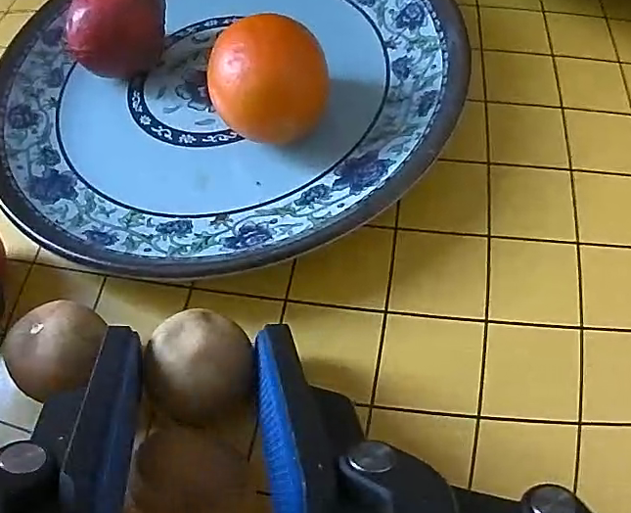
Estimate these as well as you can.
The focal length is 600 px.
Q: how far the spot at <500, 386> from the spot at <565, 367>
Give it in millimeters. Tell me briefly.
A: 16 millimetres or so.
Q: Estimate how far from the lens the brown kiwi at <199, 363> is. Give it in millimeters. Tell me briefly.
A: Close to 113 millimetres.
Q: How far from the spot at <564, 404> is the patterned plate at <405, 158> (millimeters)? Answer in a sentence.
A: They're about 69 millimetres apart.
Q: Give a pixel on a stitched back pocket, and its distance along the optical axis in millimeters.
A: I'd need a view that shows the stitched back pocket, and this one doesn't.
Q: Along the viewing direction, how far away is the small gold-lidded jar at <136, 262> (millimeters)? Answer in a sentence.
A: I don't see the small gold-lidded jar anywhere in the frame.
